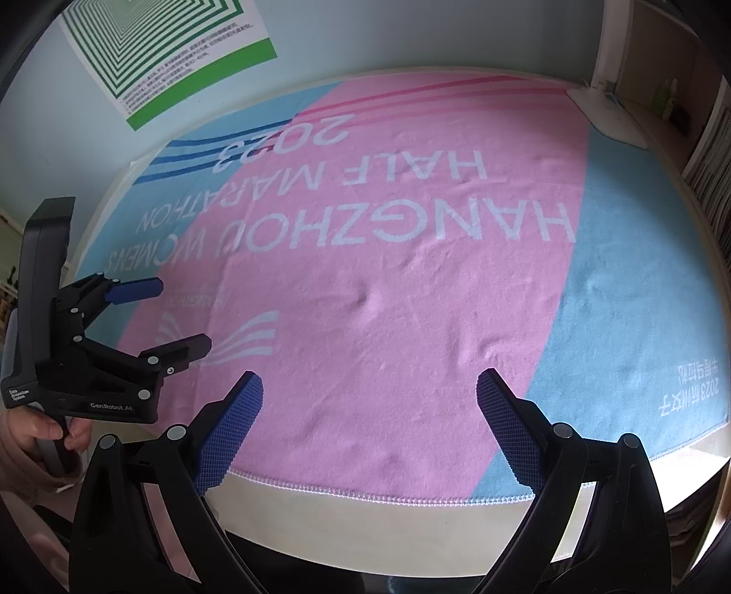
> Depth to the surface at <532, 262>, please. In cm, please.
around 19.8 centimetres
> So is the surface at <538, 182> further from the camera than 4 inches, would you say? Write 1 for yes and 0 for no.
1
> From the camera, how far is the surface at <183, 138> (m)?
around 0.458 metres
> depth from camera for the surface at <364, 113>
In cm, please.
around 32.3 centimetres
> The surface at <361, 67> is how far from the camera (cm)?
around 39.6 centimetres
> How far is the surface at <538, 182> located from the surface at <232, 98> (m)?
around 0.612 metres
